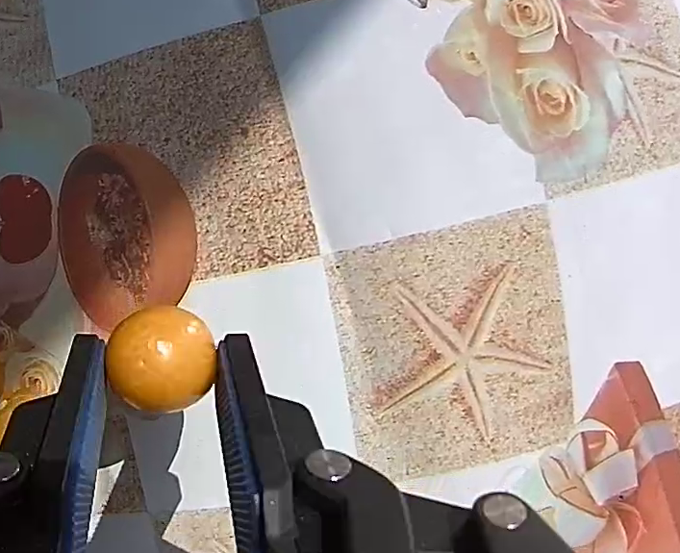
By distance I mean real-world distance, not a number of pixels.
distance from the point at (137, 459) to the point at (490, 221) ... 11.8 centimeters
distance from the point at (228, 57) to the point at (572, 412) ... 13.7 centimeters
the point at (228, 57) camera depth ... 14.9 centimeters
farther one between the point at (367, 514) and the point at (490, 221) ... the point at (490, 221)
